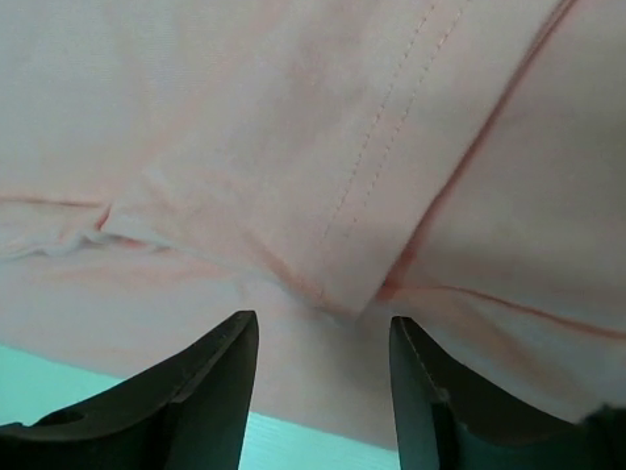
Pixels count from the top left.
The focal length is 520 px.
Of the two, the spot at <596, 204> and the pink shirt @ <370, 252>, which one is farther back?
The pink shirt @ <370, 252>

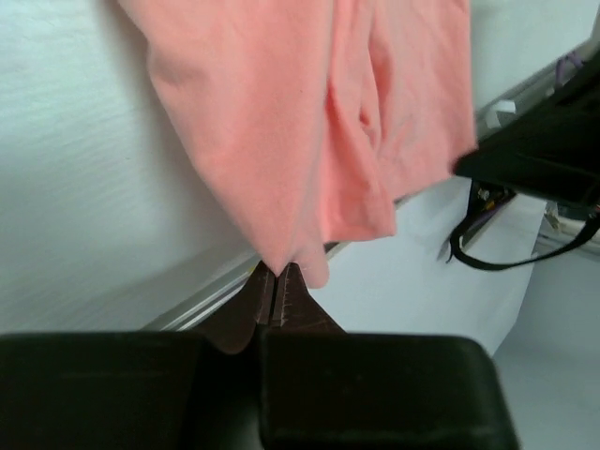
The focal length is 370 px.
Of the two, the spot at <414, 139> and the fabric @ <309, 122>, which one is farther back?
The spot at <414, 139>

